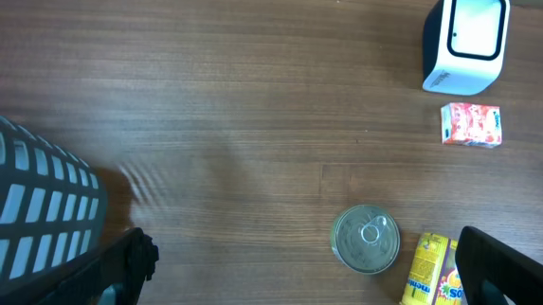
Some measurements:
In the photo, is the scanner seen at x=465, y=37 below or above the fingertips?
Above
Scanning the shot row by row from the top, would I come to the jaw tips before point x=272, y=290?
Yes
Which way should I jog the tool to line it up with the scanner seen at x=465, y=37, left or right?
Right
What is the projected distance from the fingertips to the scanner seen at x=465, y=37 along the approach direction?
~13 inches
